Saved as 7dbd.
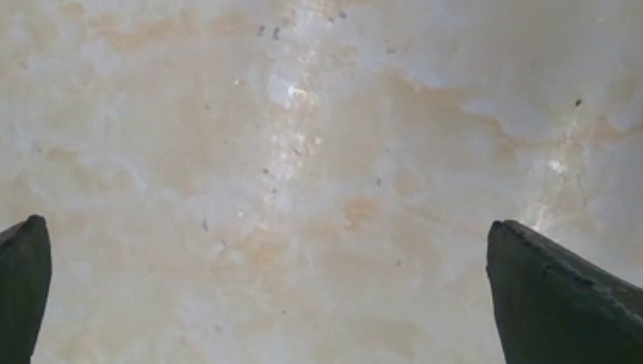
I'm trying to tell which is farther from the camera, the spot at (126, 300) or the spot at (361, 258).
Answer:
the spot at (126, 300)
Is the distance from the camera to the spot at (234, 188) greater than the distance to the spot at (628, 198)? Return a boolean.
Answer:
true
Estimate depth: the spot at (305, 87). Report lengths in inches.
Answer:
about 10.7 inches
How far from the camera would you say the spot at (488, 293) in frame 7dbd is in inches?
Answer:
about 10.1 inches
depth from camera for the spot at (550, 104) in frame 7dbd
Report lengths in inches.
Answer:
about 9.1 inches
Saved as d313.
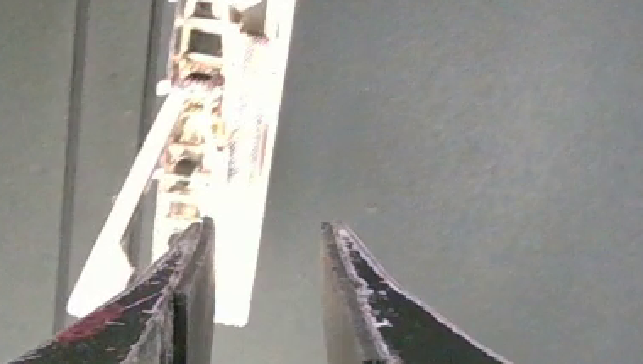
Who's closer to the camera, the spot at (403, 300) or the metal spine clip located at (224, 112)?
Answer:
the spot at (403, 300)
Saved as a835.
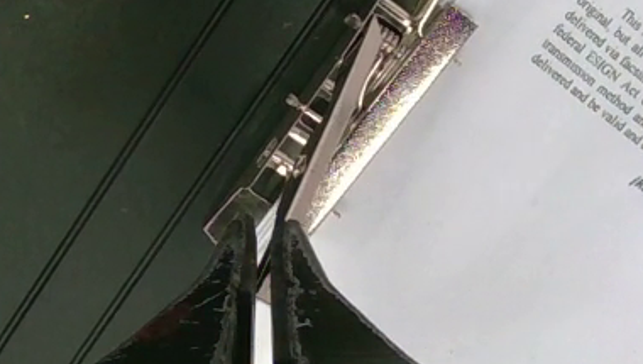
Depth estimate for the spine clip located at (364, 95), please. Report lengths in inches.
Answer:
about 7.1 inches
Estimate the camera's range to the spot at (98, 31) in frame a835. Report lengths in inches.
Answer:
about 6.5 inches
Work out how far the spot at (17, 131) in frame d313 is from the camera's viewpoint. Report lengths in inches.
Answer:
about 7.8 inches
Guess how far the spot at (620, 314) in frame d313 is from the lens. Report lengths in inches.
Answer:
about 8.7 inches
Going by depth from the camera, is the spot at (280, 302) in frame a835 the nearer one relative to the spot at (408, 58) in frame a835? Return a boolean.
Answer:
true
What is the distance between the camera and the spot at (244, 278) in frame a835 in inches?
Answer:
about 4.3 inches
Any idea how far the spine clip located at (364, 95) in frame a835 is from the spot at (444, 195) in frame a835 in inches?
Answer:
about 1.5 inches
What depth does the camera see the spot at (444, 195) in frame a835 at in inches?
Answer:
about 7.7 inches
